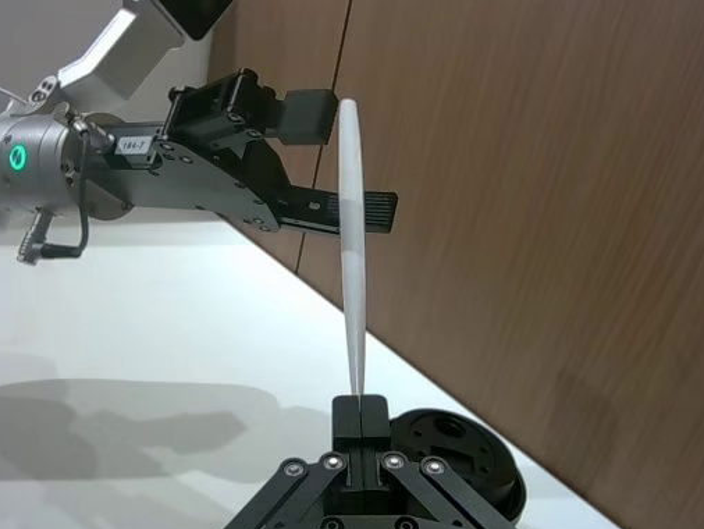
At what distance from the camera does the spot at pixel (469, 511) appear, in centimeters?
12.0

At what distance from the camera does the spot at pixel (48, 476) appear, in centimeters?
37.2

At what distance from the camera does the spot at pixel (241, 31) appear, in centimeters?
89.1

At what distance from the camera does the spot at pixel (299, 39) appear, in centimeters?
75.2

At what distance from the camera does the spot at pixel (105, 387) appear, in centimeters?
47.3

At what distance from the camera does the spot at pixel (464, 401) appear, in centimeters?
56.0

